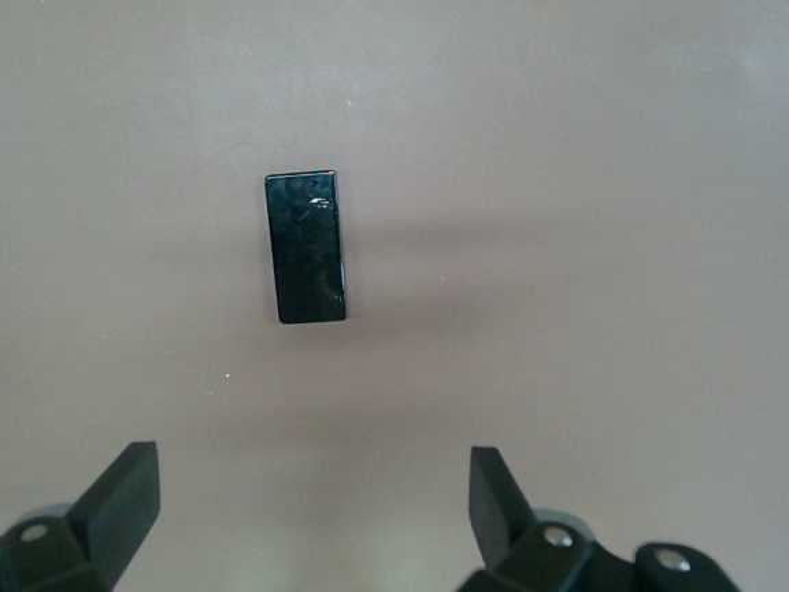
**Question:** Could you estimate how far the phone near (x=300, y=198) is from the fingertips of the gripper? Tell me briefly.
**Answer:** About 15.8 inches from the phone near (x=300, y=198).

